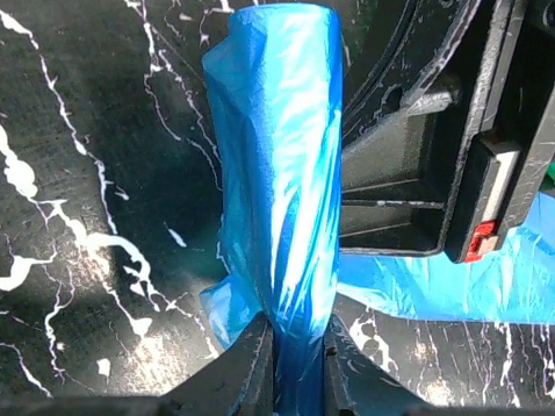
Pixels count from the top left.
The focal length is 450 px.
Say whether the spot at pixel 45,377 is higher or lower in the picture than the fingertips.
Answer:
lower
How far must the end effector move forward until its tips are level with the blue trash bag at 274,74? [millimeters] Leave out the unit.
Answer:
28
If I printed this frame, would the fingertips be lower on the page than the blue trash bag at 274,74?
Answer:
yes
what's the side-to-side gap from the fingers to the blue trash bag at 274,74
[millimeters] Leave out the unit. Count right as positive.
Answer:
-6
